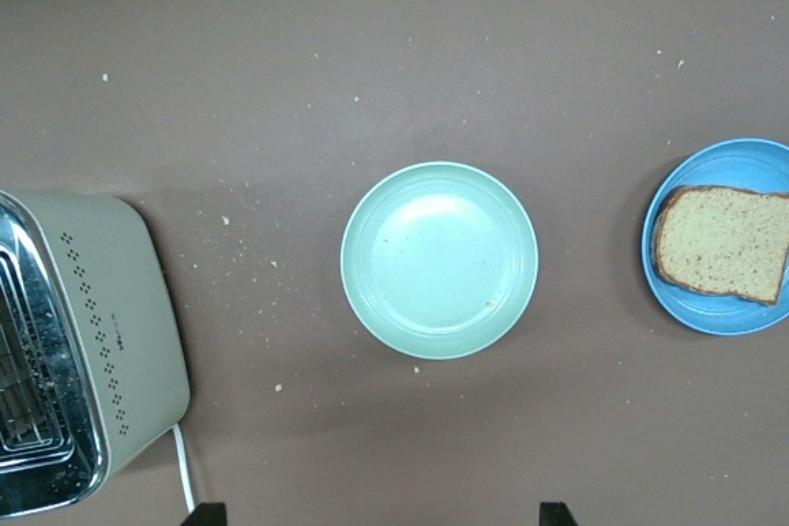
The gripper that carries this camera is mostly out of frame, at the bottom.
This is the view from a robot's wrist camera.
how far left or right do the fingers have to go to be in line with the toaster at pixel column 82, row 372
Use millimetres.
238 left

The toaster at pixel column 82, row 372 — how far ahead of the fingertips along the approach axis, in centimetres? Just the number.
22.3

